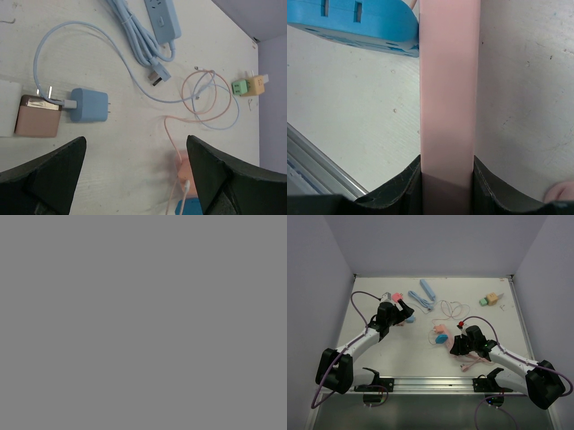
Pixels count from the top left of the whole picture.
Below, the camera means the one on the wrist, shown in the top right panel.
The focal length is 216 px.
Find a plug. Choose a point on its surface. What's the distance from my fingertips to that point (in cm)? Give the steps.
Where the fingertips would meet: pixel (447, 159), depth ≈ 14.9 cm
Plug: pixel (353, 24), depth ≈ 8.3 cm
Ahead = object depth - fingertip depth = 8.3 - 14.9 = -6.6 cm
Right of the fingertips ≈ -3.7 cm
Down from the fingertips ≈ -6.1 cm
Total distance = √(ahead² + right² + down²) = √((-6.6)² + (-3.7)² + (-6.1)²) = 9.7 cm
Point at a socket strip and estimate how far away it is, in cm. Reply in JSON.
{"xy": [447, 98], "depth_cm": 10.1}
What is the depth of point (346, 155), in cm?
25.7
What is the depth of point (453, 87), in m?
0.100
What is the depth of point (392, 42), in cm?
9.1
